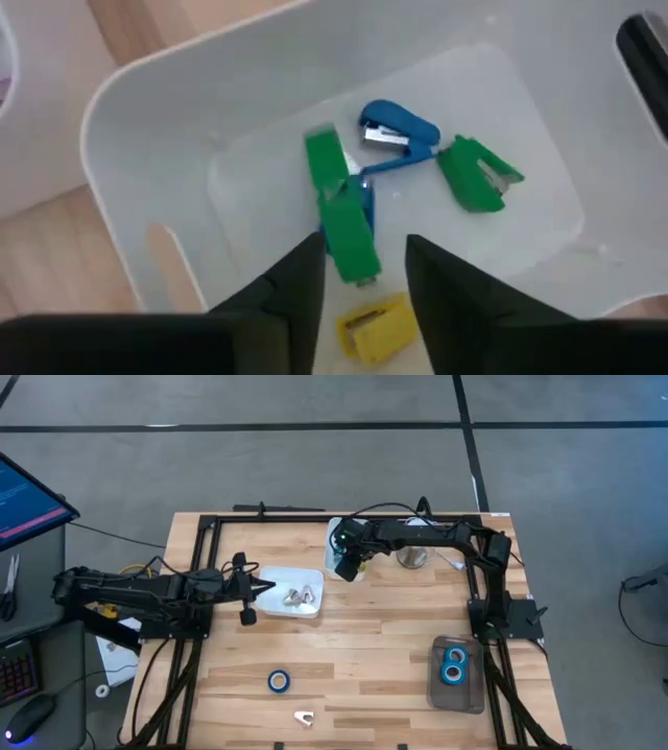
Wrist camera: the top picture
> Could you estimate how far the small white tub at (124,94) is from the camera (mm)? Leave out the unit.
99
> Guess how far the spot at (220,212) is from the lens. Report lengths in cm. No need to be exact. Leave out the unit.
17
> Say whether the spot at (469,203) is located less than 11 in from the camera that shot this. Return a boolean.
true
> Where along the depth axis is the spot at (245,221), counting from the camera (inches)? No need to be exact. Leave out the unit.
7
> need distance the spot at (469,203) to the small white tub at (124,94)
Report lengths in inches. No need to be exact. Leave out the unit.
6
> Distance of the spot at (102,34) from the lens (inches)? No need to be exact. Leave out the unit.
7
